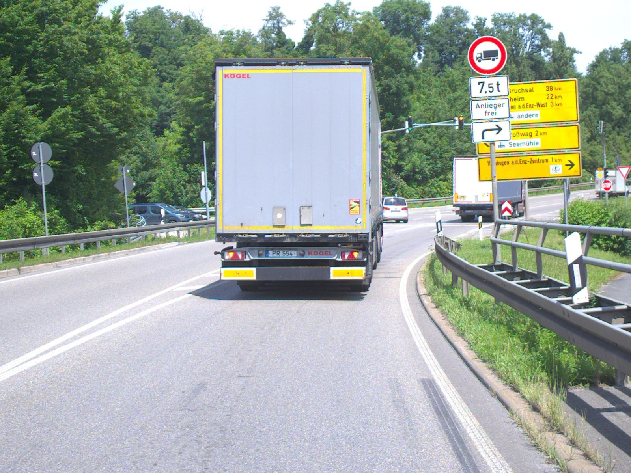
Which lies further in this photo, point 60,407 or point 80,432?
point 60,407

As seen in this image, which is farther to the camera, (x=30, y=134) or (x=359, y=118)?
(x=30, y=134)

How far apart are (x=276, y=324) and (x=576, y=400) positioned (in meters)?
8.03

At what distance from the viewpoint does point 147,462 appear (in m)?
8.07

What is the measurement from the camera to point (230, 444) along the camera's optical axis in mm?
8739

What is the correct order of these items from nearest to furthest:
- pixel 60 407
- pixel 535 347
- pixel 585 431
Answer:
pixel 585 431, pixel 60 407, pixel 535 347

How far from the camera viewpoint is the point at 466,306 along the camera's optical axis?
58.6 feet

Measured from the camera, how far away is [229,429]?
934cm

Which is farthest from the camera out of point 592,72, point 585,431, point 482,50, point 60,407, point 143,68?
point 143,68

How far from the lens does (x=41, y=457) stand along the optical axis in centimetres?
844

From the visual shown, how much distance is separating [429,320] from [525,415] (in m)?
8.65

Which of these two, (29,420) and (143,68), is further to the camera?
(143,68)

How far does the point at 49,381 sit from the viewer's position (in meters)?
11.9

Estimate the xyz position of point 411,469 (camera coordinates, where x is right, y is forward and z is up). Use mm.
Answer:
(569, 7977, -1367)

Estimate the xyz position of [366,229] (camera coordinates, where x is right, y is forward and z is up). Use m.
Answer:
(0.81, 21.65, 0.11)

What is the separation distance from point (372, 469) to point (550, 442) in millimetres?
1239

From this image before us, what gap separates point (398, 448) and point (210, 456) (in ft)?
3.97

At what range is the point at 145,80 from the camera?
4786 cm

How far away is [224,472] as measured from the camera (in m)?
7.87

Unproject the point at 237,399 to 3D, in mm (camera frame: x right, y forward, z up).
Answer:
(-621, 10754, -1288)

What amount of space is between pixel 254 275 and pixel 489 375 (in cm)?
1000

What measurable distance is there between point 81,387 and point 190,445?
3.05 m

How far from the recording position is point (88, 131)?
146 feet
